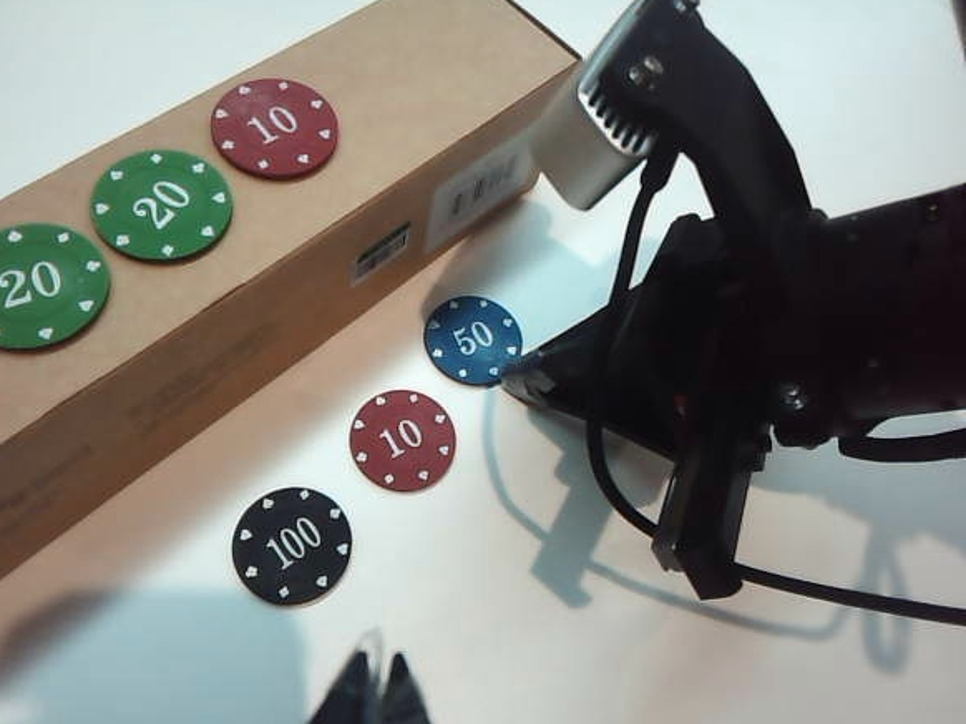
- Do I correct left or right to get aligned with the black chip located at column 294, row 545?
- left
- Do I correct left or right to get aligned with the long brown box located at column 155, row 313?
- left
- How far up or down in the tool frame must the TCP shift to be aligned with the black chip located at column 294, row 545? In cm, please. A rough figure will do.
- 9 cm down
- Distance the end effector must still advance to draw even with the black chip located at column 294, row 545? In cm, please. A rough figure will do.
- 13 cm
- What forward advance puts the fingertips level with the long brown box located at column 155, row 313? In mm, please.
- 123 mm
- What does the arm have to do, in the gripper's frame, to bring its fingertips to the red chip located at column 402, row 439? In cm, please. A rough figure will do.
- 1 cm left / 7 cm down / 16 cm forward
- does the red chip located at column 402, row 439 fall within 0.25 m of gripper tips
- yes
